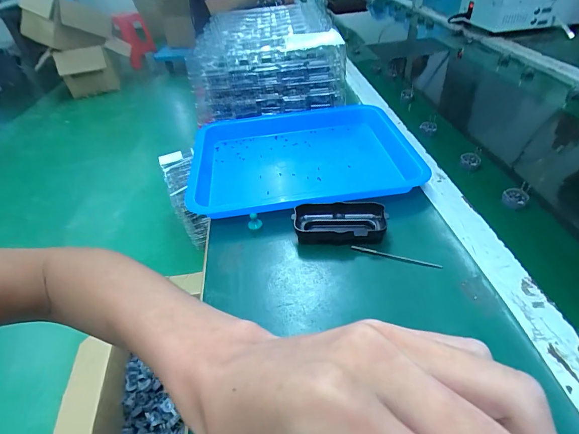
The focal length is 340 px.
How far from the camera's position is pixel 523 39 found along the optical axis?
97.0 cm

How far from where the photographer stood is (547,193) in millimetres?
1124

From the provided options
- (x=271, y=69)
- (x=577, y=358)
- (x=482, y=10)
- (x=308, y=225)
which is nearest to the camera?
(x=577, y=358)

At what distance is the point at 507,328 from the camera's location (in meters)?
0.298

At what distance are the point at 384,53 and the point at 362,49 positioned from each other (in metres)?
0.151

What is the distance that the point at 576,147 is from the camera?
1.033 meters

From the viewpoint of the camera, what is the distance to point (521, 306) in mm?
323

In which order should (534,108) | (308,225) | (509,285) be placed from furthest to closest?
(534,108), (308,225), (509,285)

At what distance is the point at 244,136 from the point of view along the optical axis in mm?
624

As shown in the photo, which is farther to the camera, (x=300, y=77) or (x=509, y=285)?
(x=300, y=77)

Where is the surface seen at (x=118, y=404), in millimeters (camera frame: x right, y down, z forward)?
(-433, 476, 852)

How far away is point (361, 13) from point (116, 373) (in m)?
1.762

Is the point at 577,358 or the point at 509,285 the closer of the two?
the point at 577,358

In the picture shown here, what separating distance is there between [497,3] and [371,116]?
69.9cm

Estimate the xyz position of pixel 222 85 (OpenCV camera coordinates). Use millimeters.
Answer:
(-125, -247, 631)

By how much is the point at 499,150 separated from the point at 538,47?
0.407 meters

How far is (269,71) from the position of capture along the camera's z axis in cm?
61.2

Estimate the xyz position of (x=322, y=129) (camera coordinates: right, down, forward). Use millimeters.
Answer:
(61, -162, 624)

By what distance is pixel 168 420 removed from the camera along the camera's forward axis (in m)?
0.773

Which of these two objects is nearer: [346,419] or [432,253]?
[346,419]

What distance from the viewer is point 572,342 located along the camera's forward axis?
0.957 feet

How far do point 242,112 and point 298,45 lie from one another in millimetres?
162

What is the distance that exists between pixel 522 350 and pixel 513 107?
1.141 meters
